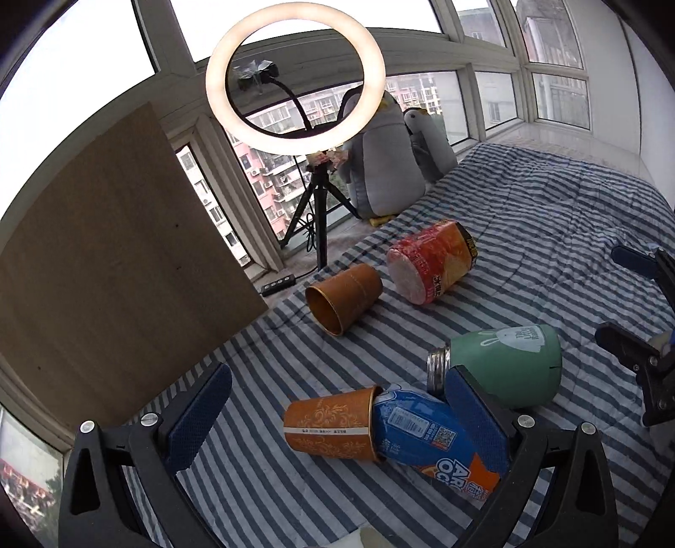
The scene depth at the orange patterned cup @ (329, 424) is 7.4 inches.
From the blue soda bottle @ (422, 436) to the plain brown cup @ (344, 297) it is 7.2 inches.
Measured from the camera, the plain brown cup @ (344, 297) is 12.0 inches away.
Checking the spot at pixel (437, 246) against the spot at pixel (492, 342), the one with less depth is the spot at pixel (492, 342).
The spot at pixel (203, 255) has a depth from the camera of 13.8 inches.
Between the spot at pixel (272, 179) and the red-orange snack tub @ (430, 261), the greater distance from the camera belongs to the spot at pixel (272, 179).
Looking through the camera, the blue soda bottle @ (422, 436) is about 6.2 inches away.
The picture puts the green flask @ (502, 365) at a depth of 6.6 inches.
